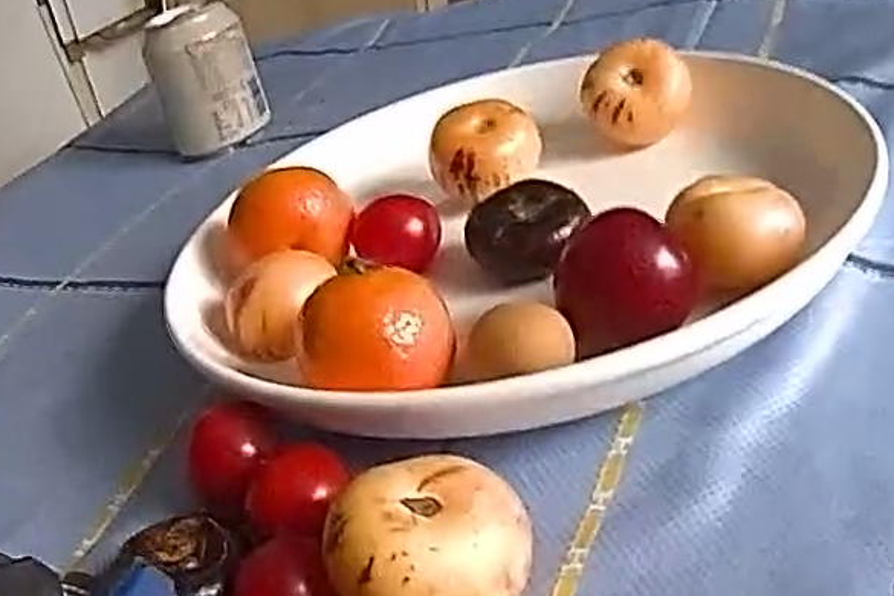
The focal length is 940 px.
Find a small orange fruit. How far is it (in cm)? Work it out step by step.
Location: (372, 332)
Edges: (300, 327), (453, 327)
Size in pixels = 453 - 300 = 153 px
Physical size ~ 4.3 cm
Distance from the camera = focal length * physical size / size in pixels = 940 * 4.3 / 153 = 26.4 cm
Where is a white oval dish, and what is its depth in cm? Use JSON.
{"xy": [761, 118], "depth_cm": 36.9}
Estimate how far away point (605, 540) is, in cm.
22.9
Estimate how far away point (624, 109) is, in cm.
38.5
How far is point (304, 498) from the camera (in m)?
0.23
